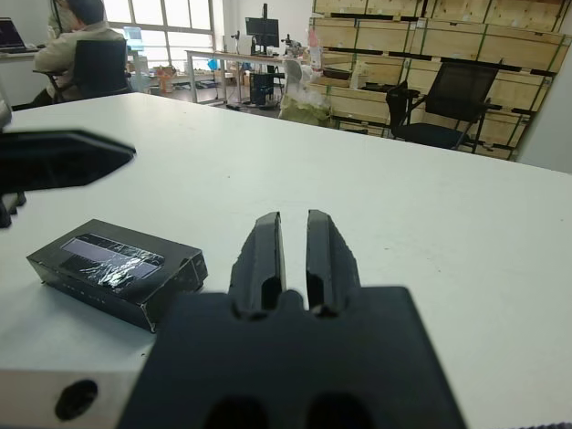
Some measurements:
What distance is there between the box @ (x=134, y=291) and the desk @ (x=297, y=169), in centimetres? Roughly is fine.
31 cm
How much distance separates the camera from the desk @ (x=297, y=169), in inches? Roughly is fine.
17 in
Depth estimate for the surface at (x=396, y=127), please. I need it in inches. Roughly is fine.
87 in
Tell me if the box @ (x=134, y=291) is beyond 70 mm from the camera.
yep
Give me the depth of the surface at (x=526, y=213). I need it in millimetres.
335 mm
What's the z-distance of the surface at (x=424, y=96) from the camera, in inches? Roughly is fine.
92 in
